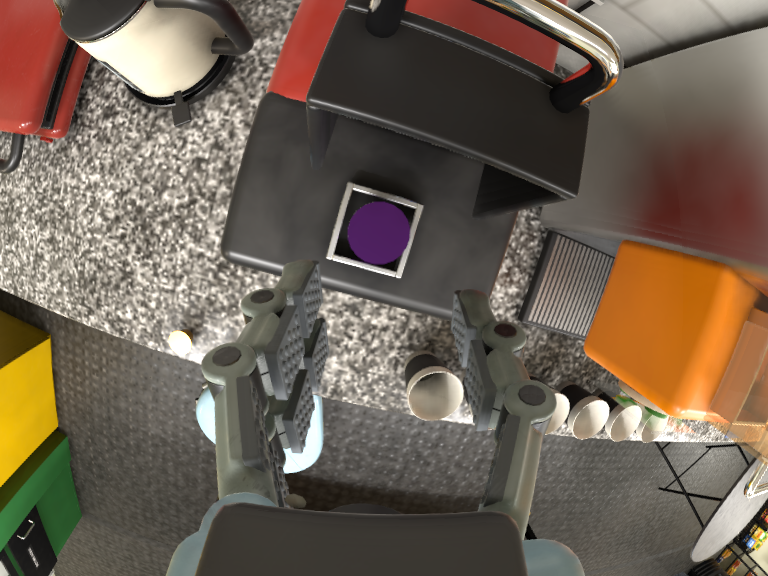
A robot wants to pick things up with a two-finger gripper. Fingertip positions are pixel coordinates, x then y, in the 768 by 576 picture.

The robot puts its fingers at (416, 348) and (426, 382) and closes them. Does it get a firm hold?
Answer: Yes

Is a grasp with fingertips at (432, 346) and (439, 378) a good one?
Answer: Yes

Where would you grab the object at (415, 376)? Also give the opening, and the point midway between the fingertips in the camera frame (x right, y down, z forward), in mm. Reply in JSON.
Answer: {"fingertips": [[400, 372], [448, 364]], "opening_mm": 67, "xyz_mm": [55, 109, 505]}

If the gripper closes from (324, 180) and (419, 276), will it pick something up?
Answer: Yes

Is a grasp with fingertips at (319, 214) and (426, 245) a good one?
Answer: Yes

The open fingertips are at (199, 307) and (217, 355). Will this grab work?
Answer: No

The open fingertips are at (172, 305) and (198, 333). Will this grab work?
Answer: No

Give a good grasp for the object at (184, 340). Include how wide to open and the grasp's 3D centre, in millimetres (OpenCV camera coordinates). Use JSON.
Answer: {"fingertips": [[172, 323], [198, 351]], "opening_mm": 57, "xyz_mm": [-297, 74, 514]}

